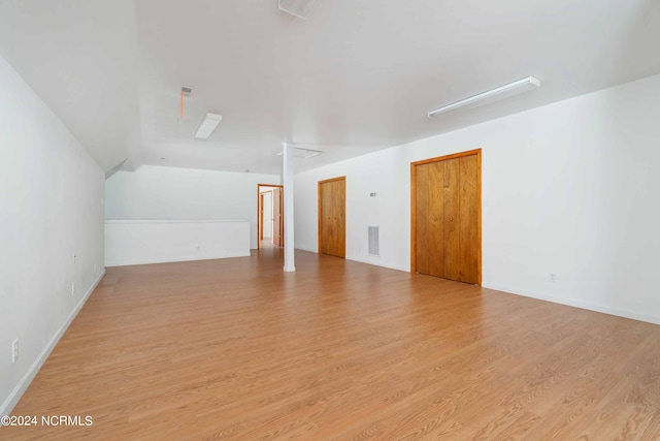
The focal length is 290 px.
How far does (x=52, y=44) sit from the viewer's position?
173 cm

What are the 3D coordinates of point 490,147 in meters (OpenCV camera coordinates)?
(2.50, -1.14, 4.48)

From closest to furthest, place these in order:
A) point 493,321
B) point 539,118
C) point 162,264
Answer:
1. point 493,321
2. point 539,118
3. point 162,264

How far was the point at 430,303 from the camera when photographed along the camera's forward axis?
3.75 metres

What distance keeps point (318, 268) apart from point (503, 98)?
176 inches

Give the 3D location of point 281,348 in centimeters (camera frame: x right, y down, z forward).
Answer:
(-42, 110, 248)

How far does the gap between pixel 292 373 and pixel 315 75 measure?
278 centimetres

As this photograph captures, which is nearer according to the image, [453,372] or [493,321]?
[453,372]

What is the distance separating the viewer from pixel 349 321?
310 centimetres

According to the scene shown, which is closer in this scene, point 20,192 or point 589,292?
point 20,192

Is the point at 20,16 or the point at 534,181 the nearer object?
the point at 20,16

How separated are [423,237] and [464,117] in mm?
2272

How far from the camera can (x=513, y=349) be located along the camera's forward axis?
2.45 m

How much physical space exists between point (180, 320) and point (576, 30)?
4.51 metres

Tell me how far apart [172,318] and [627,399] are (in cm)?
390

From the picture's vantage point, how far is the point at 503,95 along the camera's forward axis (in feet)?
11.2

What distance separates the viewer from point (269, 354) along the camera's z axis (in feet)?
7.77

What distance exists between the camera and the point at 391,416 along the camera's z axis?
1.63m

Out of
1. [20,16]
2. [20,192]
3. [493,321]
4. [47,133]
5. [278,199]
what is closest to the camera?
[20,16]

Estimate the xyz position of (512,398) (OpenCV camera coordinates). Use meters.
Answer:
(1.14, 1.11, 1.81)

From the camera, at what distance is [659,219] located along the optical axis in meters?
3.03

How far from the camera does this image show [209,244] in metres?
7.64

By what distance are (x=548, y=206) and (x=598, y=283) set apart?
1074mm
